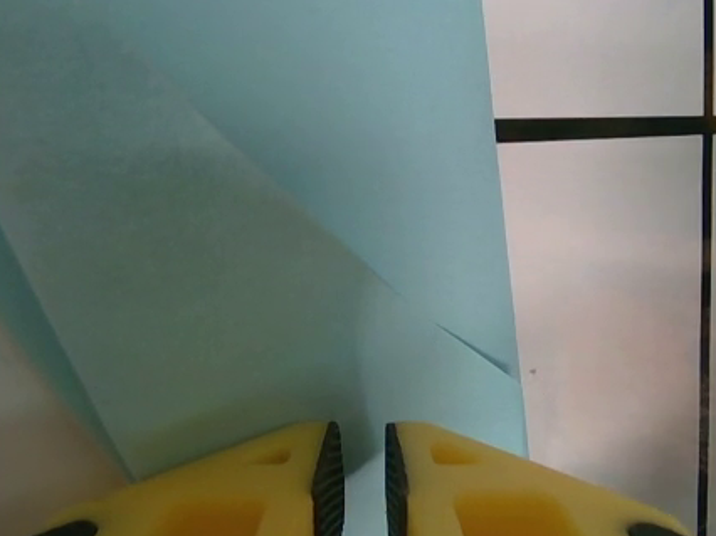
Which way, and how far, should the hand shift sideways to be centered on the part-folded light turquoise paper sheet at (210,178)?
To line the gripper up with the part-folded light turquoise paper sheet at (210,178), it needs to move 1.9 centimeters to the left.

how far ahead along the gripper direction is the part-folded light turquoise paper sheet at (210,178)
The remaining forward travel before the fingers are even with the part-folded light turquoise paper sheet at (210,178) is 0.7 centimeters.

